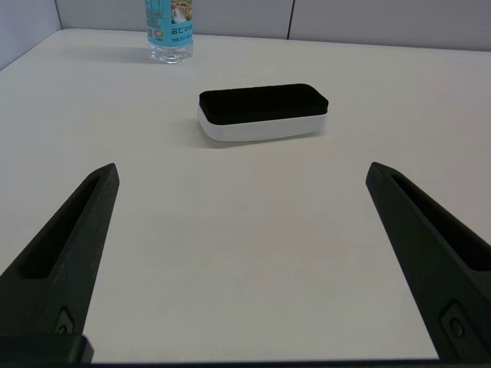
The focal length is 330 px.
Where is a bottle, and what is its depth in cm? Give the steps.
Location: (163, 47)
Opposite edges: (147, 31), (192, 30)
Size in the image = sqrt((192 - 147)^2 + (31 - 30)^2) = 45 px
True size ≈ 6.1 cm
Depth = focal length * true size / size in the image = 330 * 6.1 / 45 = 44.7 cm
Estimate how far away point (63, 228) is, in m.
0.09
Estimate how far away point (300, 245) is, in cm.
23.5
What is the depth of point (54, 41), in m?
0.53
